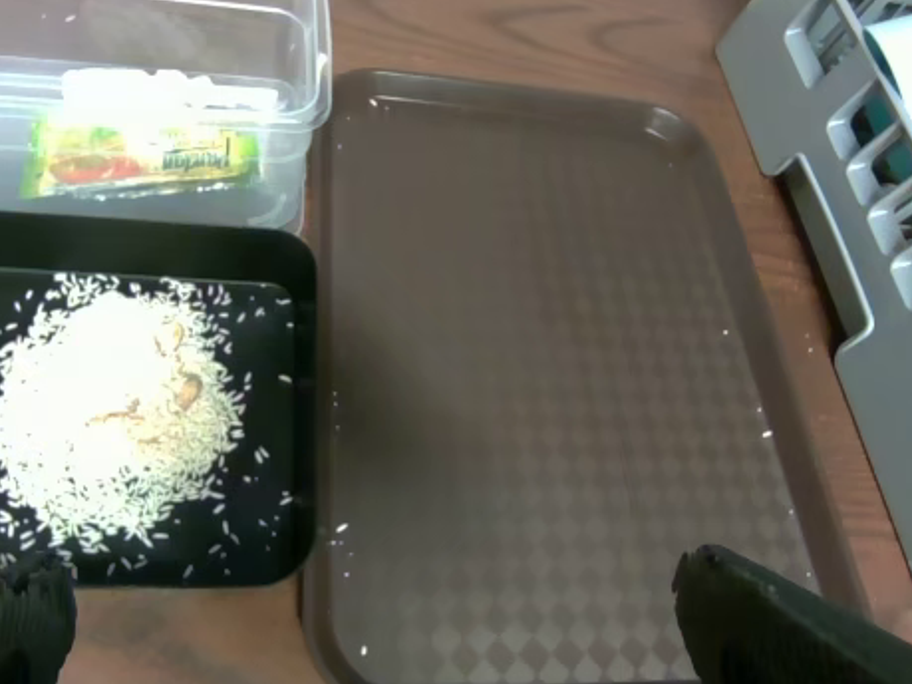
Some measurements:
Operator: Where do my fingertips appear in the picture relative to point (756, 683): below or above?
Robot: above
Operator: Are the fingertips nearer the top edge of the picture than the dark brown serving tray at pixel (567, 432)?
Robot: no
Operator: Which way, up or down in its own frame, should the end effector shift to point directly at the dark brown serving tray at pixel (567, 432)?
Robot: down
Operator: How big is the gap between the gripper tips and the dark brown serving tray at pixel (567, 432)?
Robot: roughly 29.9 centimetres
